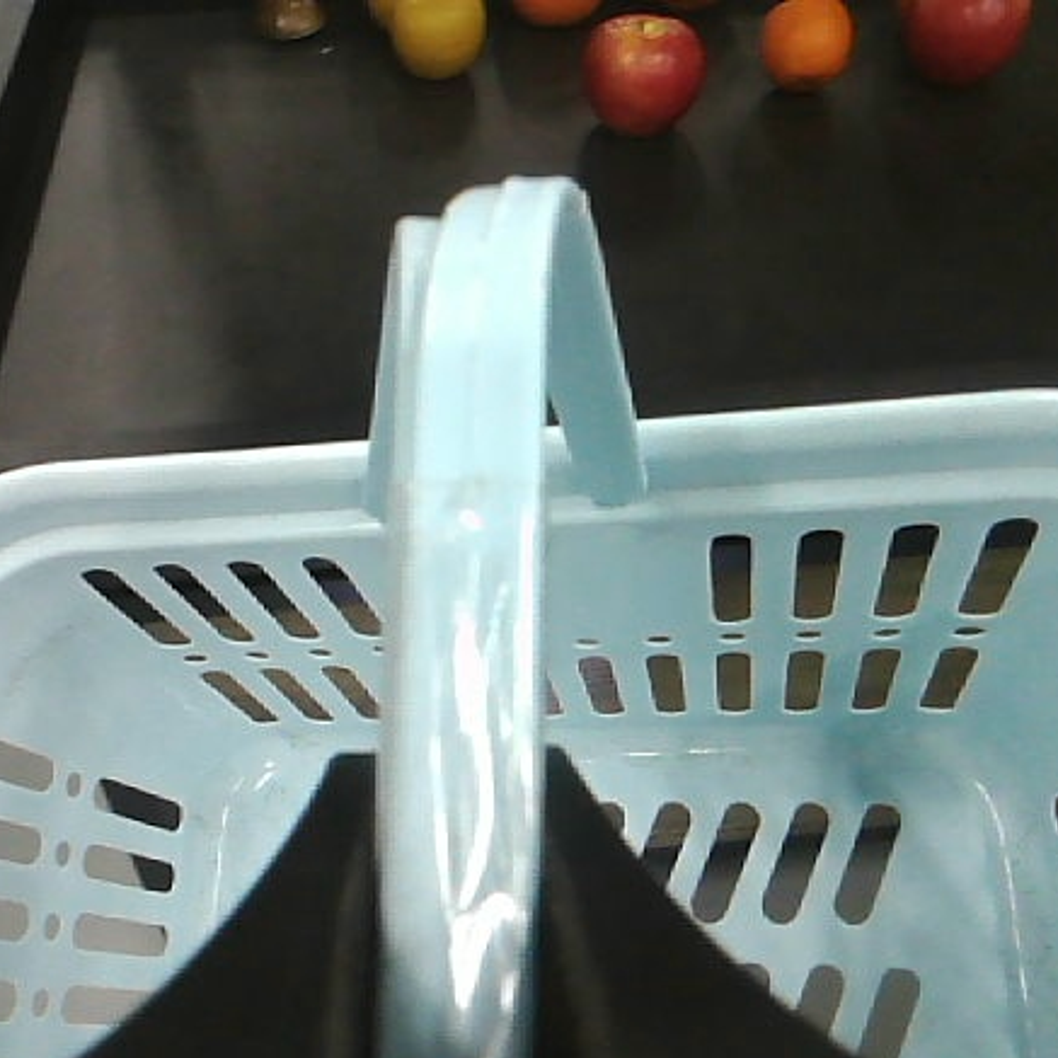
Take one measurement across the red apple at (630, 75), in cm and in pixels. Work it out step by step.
Physical span ≈ 9.0 cm
Edges: (587, 75), (703, 75)
Span in the image = 703 − 587 = 116 px
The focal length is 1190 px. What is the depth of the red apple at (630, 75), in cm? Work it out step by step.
Distance = focal length × physical span ÷ span in the image = 1190 × 9.0 ÷ 116 = 92.3 cm
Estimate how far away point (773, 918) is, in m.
0.313
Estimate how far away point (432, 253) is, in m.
0.122
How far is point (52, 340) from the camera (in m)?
0.801
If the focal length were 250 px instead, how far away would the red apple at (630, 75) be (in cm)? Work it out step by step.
Distance = focal length × physical span ÷ span in the image = 250 × 9.0 ÷ 116 = 19.4 cm
